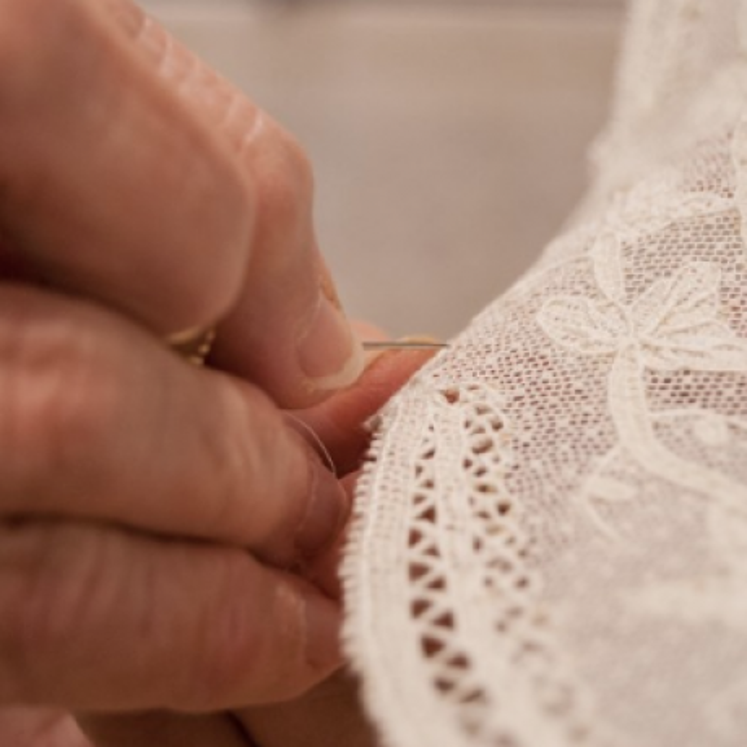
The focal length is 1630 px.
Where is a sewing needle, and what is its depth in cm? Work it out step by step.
Pixel: (403, 346)
Opposite edges: (364, 346), (447, 346)
Apparent size = 447 − 364 = 83 px
Actual size ≈ 1.0 cm
Distance = focal length × actual size ÷ apparent size = 1630 × 1.0 ÷ 83 = 19.6 cm
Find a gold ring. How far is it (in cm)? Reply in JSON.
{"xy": [194, 343], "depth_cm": 15.5}
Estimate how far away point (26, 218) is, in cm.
13.8
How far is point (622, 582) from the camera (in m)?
0.149
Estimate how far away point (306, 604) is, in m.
0.166
